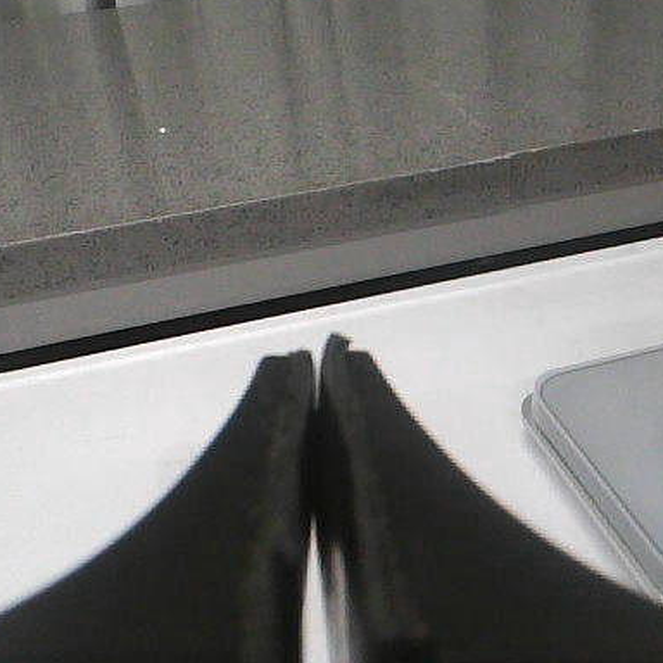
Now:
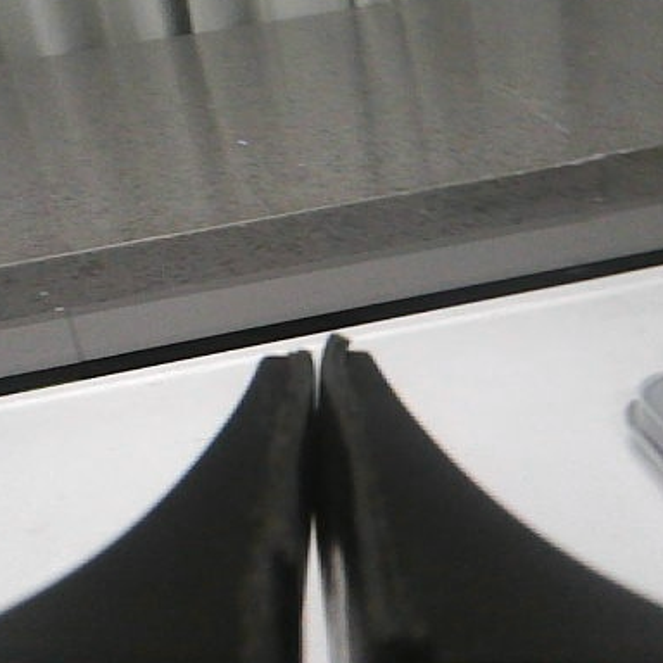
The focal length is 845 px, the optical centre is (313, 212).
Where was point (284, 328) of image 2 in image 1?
[194, 321]
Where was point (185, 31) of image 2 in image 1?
[108, 6]
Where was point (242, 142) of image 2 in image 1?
[161, 130]
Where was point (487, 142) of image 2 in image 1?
[404, 137]
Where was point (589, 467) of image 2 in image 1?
[488, 461]
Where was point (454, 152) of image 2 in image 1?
[372, 147]
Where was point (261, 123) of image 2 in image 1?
[182, 109]
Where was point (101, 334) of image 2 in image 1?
[11, 328]
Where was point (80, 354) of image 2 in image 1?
out of view
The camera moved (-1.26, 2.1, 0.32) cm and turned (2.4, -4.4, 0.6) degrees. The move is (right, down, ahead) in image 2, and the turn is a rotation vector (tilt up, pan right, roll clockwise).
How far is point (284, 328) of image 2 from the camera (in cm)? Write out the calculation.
Match in image 1: (194, 321)
Lens distortion: small
With the camera's turn undone = (194, 321) rotated by (-2.4, 4.4, -0.6) degrees = (260, 357)
Shift in y = 357 - 328 = 29 px
Pixels from centre = 357 - 212 = 145 px
Depth = (focal length * move down - pixels from centre * move ahead) / shift = (845 * 2.1 - 145 * 0.32) / 29 = (1774.5 - 46.4) / 29 = 1728.1 / 29 = 59.6 cm
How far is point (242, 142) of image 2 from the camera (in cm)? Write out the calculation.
Match in image 1: (161, 130)
Lens distortion: small
With the camera's turn undone = (161, 130) rotated by (-2.4, 4.4, -0.6) degrees = (227, 168)
Shift in y = 168 - 142 = 26 px
Pixels from centre = 168 - 212 = -44 px
Depth = (focal length * move down - pixels from centre * move ahead) / shift = (845 * 2.1 - (-44) * 0.32) / 26 = (1774.5 - (-14.08)) / 26 = 1788.58 / 26 = 68.8 cm
